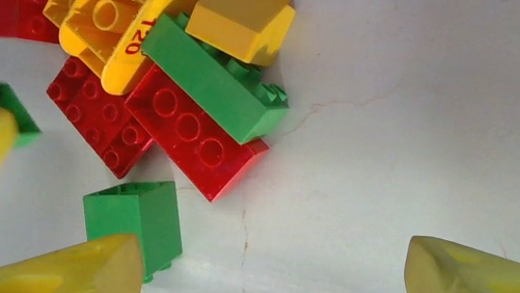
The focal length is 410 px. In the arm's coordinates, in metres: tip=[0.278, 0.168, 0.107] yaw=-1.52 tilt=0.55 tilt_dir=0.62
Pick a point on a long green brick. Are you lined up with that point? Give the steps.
Long green brick: at (213, 80)
Going straight down, the gripper lands at: (339, 181)
Gap right in the image ≈ -0.047 m
Gap up in the image ≈ 0.044 m
Image right, in the arm's axes = (cos(yaw), sin(yaw)) = (cos(-1.52), sin(-1.52)) = (0.051, -0.999)
Image up, in the arm's axes = (-sin(yaw), cos(yaw)) = (0.999, 0.051)
Move = gap right × image right + gap up × image up = -0.047 × (0.051, -0.999) + 0.044 × (0.999, 0.051) = (0.042, 0.049) m
Goal = tip + move = (0.278, 0.168) + (0.042, 0.049) = (0.320, 0.217) m
Length of the move = √(0.042² + 0.049²) = 0.065 m
Lined up (within 0.02 m)? 0.065 ≥ 0.02, so no
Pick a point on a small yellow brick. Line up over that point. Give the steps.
Small yellow brick: at (242, 19)
Going straight down, the gripper lands at: (339, 181)
Gap right in the image ≈ -0.034 m
Gap up in the image ≈ 0.070 m
Image right, in the arm's axes = (cos(yaw), sin(yaw)) = (cos(-1.52), sin(-1.52)) = (0.051, -0.999)
Image up, in the arm's axes = (-sin(yaw), cos(yaw)) = (0.999, 0.051)
Move = gap right × image right + gap up × image up = -0.034 × (0.051, -0.999) + 0.070 × (0.999, 0.051) = (0.068, 0.038) m
Goal = tip + move = (0.278, 0.168) + (0.068, 0.038) = (0.346, 0.206) m
Length of the move = √(0.068² + 0.038²) = 0.078 m
Lined up before moving (within 0.02 m)? 0.078 ≥ 0.02, so no
